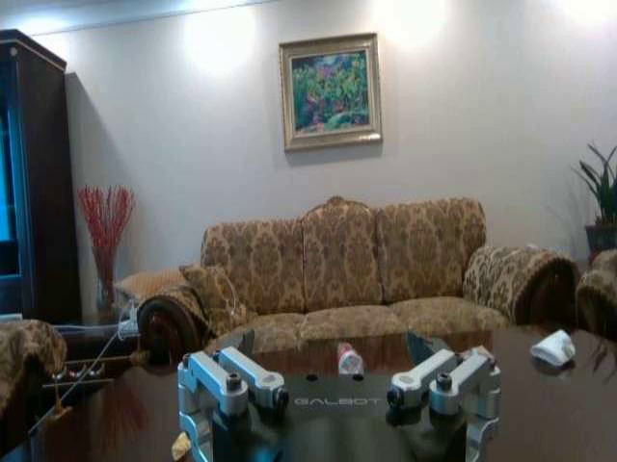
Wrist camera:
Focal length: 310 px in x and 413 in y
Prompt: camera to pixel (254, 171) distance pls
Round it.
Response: 2.6 meters, roughly.

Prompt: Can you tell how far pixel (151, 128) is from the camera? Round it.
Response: Close to 2.6 meters.

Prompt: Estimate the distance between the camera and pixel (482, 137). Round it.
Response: Looks like 2.5 meters.

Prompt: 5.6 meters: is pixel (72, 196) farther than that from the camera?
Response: No.

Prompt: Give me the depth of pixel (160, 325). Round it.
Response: Roughly 1.6 meters from the viewpoint.

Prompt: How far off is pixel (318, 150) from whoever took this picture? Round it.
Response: I'd estimate 2.6 meters.

